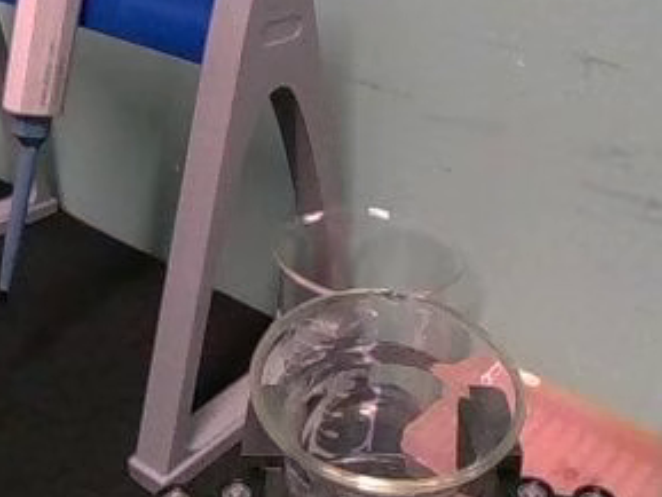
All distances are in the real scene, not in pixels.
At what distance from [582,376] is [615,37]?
17.6 centimetres

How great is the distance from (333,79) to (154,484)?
229mm

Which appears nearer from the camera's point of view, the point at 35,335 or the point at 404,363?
the point at 404,363

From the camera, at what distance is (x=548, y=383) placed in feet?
1.517

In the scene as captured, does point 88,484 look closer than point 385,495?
No

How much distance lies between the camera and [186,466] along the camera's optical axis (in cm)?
45.6

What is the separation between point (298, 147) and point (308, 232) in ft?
0.146

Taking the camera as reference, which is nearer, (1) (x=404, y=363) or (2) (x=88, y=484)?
(1) (x=404, y=363)

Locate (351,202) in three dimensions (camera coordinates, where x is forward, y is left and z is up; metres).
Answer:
(0.522, -0.012, 0.027)

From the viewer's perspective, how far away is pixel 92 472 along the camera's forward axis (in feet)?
1.517

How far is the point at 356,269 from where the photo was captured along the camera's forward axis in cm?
48.6

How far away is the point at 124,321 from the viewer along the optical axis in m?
0.579

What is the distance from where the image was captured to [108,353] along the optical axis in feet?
1.799

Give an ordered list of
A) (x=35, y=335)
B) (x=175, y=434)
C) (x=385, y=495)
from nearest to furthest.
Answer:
(x=385, y=495) < (x=175, y=434) < (x=35, y=335)

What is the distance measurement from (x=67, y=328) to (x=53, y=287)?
50 millimetres

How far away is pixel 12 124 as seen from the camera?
448 millimetres

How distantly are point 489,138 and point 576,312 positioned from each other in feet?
0.320

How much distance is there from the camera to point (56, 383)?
0.521 metres

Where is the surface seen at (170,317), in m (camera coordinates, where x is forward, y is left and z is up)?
(0.431, 0.075, -0.031)

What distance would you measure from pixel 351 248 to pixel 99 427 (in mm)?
163

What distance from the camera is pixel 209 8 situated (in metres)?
0.402

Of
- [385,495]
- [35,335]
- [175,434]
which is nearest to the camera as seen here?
[385,495]

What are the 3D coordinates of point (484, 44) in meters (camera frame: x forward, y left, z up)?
(0.434, -0.075, 0.100)
